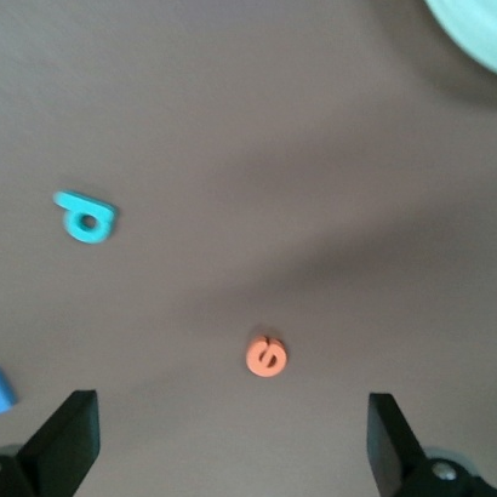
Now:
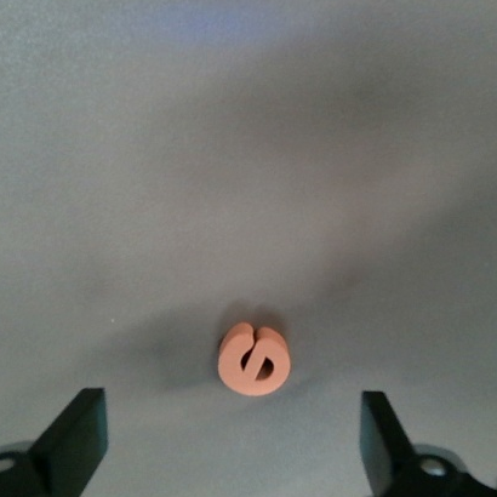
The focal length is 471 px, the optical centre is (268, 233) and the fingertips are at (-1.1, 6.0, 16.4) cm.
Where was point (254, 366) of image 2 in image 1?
[266, 359]
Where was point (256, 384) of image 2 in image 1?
[267, 370]
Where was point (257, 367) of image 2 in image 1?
[268, 360]
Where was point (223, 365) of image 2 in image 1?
[250, 358]
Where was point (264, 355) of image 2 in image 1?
[272, 353]
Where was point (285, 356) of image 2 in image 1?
[284, 354]
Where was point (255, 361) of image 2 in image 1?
[267, 357]
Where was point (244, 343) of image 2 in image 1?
[261, 346]
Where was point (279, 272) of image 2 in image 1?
[282, 308]
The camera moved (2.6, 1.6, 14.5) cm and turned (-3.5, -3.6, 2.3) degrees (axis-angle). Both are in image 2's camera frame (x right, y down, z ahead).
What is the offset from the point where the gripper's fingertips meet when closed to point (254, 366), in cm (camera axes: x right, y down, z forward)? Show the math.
In image 1: (266, 359)
Lens distortion: small
Corrected for the turn = (266, 359) rotated by (3.5, 3.6, -2.3) degrees = (300, 328)
Parallax in x = 300 − 254 = 46 px
Pixels from centre = 300 − 268 = 32 px
Depth = (focal length × move right − pixels from centre × move ahead) ÷ parallax = (471 × 2.6 − 32 × 14.5) ÷ 46 = (1224.6 − 464) ÷ 46 = 760.6 ÷ 46 = 16.5 cm
Right of the camera = (x − centre x) × depth ÷ focal length = (254 − 268) × 16.5 ÷ 471 = -0.5 cm
Down from the camera = (y − centre y) × depth ÷ focal length = (366 − 233) × 16.5 ÷ 471 = 4.7 cm
From the fingertips = (right, down, depth) − fingertips = (-0.5, 4.7, 16.5) − (-1.1, 6.0, 16.4) = (0.6, -1.3, 0.1) cm
If I closed now, would that point be between the fingertips? maybe
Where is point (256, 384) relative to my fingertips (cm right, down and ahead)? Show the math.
In image 1: (267, 370)
Lens distortion: small
Corrected for the turn = (267, 370) rotated by (3.5, 3.6, -2.3) degrees = (301, 339)
Parallax in x = 301 − 256 = 45 px
Pixels from centre = 301 − 268 = 33 px
Depth = (focal length × move right − pixels from centre × move ahead) ÷ parallax = (471 × 2.6 − 33 × 14.5) ÷ 45 = (1224.6 − 478.5) ÷ 45 = 746.1 ÷ 45 = 16.6 cm
Right of the camera = (x − centre x) × depth ÷ focal length = (256 − 268) × 16.6 ÷ 471 = -0.4 cm
Down from the camera = (y − centre y) × depth ÷ focal length = (384 − 233) × 16.6 ÷ 471 = 5.3 cm
From the fingertips = (right, down, depth) − fingertips = (-0.4, 5.3, 16.6) − (-1.1, 6.0, 16.4) = (0.7, -0.7, 0.2) cm
If I closed now, would that point be between the fingertips? yes
